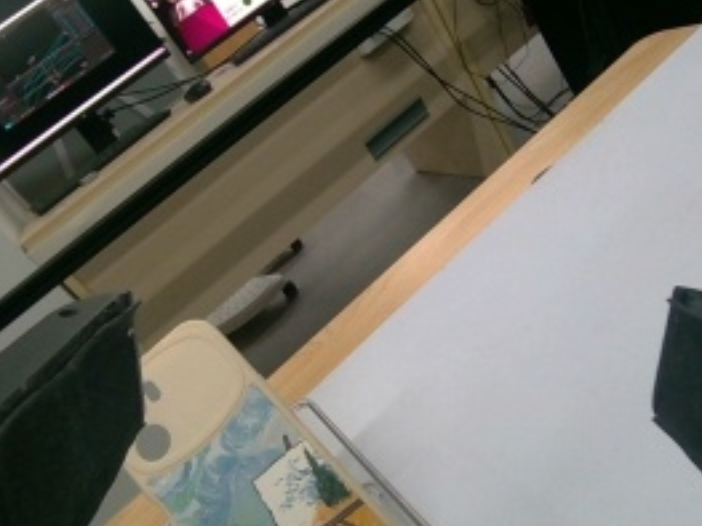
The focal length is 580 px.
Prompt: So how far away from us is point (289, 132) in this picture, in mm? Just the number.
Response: 1486

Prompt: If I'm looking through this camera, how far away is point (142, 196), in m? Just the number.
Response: 1.05

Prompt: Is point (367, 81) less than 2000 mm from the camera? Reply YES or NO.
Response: YES.

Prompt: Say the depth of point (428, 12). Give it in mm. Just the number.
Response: 1593

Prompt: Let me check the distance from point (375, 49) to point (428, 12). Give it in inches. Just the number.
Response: 8

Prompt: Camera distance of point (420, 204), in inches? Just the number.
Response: 83

